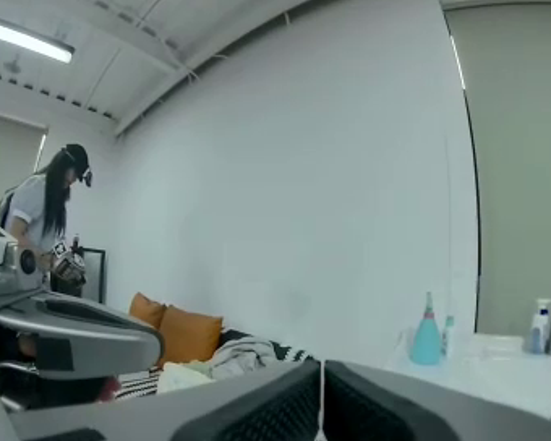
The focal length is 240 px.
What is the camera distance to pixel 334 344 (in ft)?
2.999

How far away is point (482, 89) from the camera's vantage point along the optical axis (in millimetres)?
836

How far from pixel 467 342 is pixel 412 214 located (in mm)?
497

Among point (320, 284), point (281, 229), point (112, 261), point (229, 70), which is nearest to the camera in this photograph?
point (320, 284)

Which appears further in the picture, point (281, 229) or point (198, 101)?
point (198, 101)

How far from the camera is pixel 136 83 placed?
254.2cm

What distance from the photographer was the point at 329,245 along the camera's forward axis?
101.9cm

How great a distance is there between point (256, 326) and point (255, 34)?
2157 millimetres

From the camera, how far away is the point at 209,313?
1446mm

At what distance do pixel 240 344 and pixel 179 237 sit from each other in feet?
3.398

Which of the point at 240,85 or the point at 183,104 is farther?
the point at 183,104

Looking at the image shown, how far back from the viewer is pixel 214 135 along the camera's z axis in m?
1.774

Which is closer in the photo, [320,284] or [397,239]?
[397,239]

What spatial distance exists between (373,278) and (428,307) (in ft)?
0.925

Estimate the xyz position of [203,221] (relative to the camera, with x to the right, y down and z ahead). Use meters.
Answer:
(-0.485, 0.003, 1.647)

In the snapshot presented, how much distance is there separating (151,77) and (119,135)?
1410 millimetres

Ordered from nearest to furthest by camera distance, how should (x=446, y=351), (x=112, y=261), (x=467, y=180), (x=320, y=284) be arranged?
(x=446, y=351)
(x=467, y=180)
(x=320, y=284)
(x=112, y=261)

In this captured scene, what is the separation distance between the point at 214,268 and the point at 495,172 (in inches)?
60.97

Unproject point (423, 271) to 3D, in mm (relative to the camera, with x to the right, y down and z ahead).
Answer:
(524, 179, 755)

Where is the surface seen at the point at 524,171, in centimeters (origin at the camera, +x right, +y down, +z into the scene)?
(99.7, -22.9, 68.8)

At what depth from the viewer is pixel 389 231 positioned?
0.865m

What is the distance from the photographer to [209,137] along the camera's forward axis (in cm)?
181.7

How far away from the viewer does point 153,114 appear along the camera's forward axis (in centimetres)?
280.1
